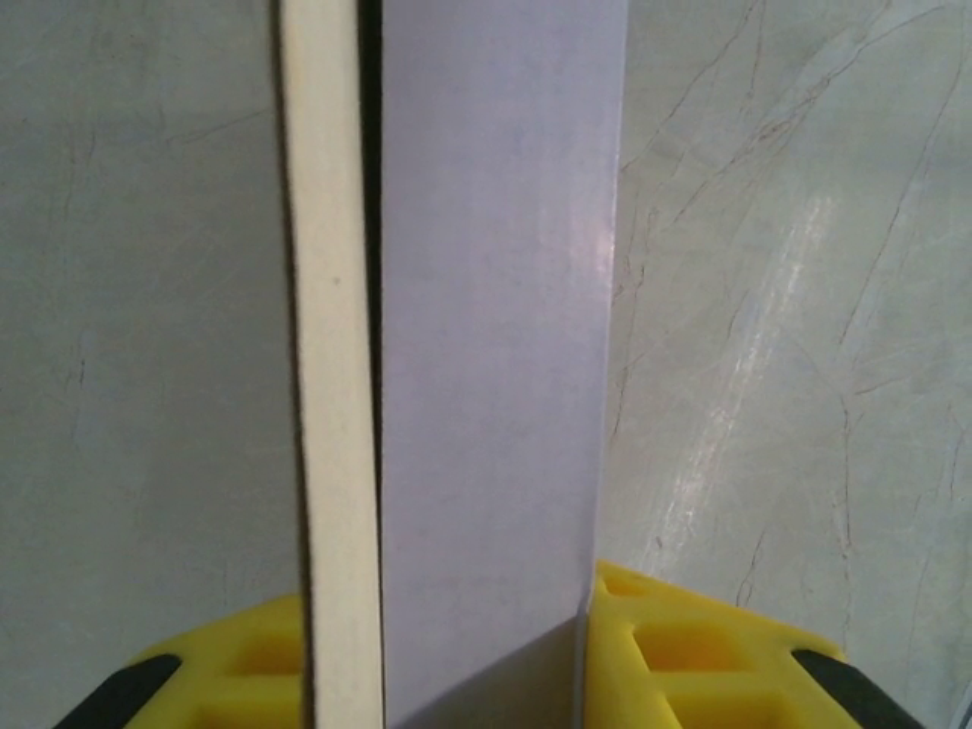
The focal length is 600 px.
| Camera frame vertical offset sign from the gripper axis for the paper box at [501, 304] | Up |
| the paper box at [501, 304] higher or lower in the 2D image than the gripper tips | Higher |
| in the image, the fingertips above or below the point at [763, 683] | Above |
